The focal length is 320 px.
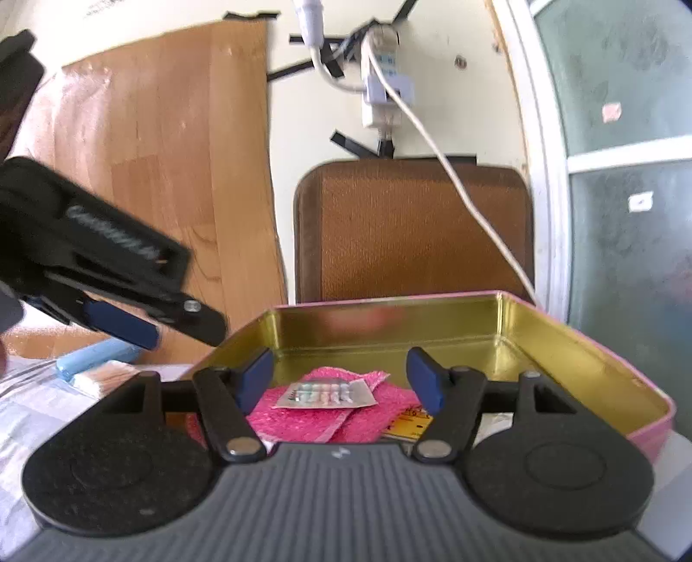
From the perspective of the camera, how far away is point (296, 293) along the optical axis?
0.447m

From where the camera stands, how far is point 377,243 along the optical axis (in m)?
0.422

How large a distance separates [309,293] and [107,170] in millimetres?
390

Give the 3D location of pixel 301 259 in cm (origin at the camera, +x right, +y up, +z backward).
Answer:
(-5.3, 2.9, -43.4)

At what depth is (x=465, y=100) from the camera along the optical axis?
0.416 metres

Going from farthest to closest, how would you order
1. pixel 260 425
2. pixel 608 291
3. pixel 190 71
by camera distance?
pixel 190 71 → pixel 608 291 → pixel 260 425

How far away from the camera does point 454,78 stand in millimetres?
409

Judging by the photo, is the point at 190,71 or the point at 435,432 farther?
the point at 190,71

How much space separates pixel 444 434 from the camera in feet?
0.200

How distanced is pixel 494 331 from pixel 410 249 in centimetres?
15.7

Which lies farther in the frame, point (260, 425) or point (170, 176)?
point (170, 176)

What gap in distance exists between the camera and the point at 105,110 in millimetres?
367

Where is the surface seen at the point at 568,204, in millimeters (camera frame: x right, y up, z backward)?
(322, 107, -361)

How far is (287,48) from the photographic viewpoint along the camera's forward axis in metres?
0.391

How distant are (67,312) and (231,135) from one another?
353mm

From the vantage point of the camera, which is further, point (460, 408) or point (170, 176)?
point (170, 176)

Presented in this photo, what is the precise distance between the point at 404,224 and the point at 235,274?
0.247 metres

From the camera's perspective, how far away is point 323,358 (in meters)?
0.391

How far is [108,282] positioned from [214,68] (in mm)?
442

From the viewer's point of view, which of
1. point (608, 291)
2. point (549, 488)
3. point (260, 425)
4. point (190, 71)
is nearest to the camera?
point (549, 488)

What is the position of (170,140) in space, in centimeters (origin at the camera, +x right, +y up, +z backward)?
(-25.4, 20.8, -39.8)

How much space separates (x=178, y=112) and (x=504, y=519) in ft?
1.733

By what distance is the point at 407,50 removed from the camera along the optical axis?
39.9 cm
